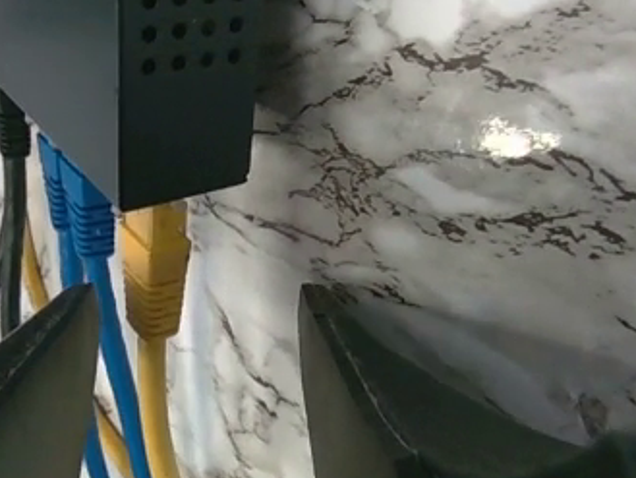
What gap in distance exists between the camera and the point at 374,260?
139mm

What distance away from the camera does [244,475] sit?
0.197 metres

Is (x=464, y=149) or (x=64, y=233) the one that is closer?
(x=464, y=149)

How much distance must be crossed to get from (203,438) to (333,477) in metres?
0.107

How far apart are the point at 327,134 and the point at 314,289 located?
2.8 cm

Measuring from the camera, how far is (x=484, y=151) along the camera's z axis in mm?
114

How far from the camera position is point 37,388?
98 mm

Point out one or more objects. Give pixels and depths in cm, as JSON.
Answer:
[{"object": "yellow plug", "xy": [155, 260], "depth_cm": 13.6}, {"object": "black plug", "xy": [4, 120], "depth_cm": 19.9}]

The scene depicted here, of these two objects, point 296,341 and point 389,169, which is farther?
point 296,341

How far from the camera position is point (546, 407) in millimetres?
120

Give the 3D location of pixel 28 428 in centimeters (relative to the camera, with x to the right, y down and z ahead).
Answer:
(-3.7, 2.4, 9.4)

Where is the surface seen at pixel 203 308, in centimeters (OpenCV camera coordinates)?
(-2.9, 1.7, 18.9)

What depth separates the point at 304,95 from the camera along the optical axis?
0.139 meters

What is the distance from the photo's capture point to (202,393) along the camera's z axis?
0.202 meters

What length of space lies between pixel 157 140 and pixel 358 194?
1.52 inches

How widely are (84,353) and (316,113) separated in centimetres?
5.9

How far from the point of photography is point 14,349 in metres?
0.104

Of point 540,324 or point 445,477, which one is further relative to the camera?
point 540,324
